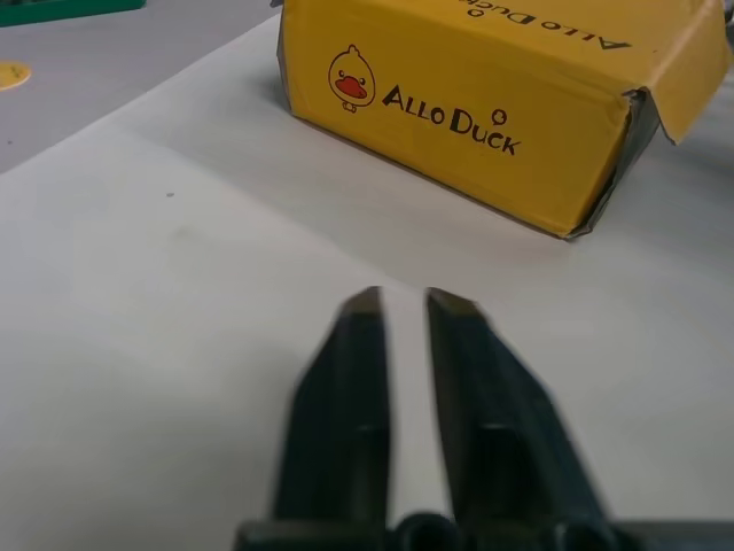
The distance from the camera to the point at (x=392, y=40) comes out to 20 cm.
The distance from the camera to the point at (x=476, y=116) comes out to 20 cm.
The distance from the camera to the point at (x=686, y=515) comes out to 13 cm.
The distance from the camera to the point at (x=610, y=181) comes out to 19 cm.
